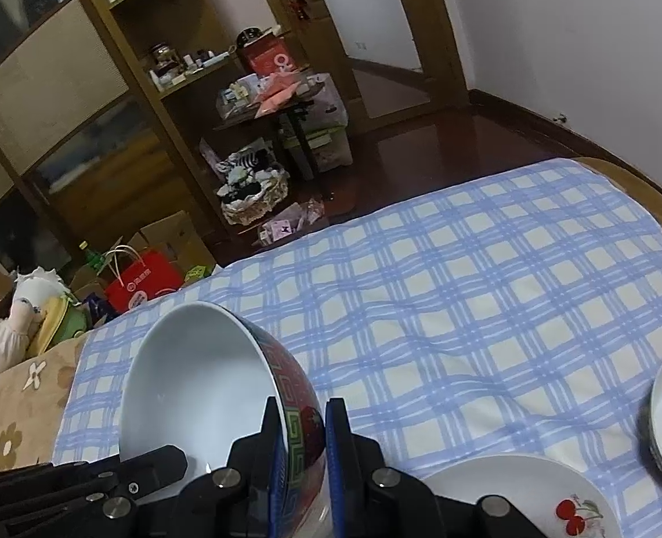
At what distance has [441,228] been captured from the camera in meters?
0.42

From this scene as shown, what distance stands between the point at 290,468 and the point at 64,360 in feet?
2.09

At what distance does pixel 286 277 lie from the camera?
44.4 centimetres

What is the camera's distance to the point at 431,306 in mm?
345

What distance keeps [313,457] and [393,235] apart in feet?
1.16

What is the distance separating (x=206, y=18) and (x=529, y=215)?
1.43m

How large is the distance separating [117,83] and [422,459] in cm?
140.4

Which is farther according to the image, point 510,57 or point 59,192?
point 510,57

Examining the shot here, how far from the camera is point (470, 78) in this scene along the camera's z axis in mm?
1816

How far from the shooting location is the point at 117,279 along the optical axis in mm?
984

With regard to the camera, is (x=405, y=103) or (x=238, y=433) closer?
(x=238, y=433)

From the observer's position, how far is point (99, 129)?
1.15m

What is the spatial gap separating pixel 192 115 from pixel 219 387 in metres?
1.44

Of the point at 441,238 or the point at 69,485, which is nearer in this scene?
the point at 69,485

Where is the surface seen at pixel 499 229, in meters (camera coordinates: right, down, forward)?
(0.194, -0.050, 0.381)

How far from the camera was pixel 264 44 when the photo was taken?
55.20 inches

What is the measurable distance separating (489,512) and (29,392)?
764 millimetres

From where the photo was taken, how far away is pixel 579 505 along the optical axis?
14.7 centimetres

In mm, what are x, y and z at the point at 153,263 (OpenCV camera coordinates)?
(-545, -30, 1010)

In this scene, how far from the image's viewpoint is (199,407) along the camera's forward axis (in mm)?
160

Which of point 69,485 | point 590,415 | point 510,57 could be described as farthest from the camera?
point 510,57

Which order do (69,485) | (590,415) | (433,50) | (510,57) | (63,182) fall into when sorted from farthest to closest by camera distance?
(433,50), (510,57), (63,182), (590,415), (69,485)

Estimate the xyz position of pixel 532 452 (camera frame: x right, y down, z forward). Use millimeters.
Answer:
(148, 123, 200)
